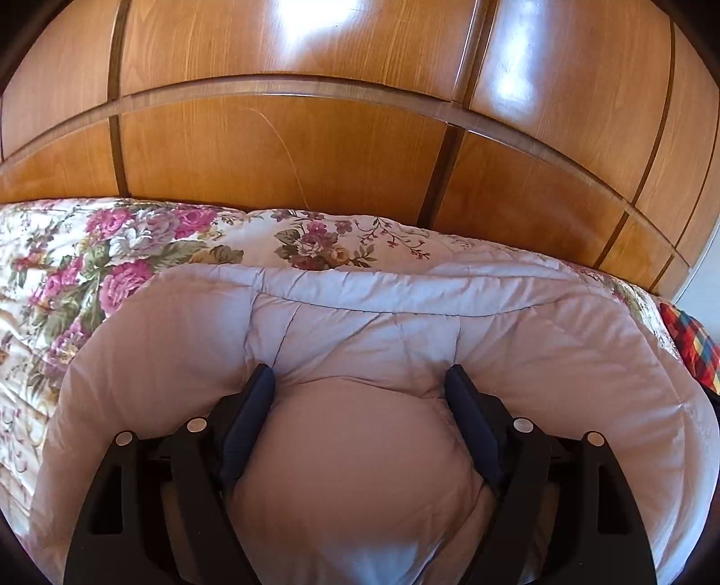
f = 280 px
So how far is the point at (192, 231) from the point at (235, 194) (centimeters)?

Between the point at (192, 231) and the point at (235, 194), the distance is 9.2 cm.

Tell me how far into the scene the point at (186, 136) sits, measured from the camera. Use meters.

The point at (186, 136) sits 0.220 m from the camera.

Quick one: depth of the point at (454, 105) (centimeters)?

Looking through the camera, the point at (454, 105) is about 22.4 cm away.

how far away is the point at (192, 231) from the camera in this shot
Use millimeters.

The point at (192, 231) has a depth from the camera of 208 mm.

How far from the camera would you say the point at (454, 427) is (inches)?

The point at (454, 427) is at a depth of 3.9 in.

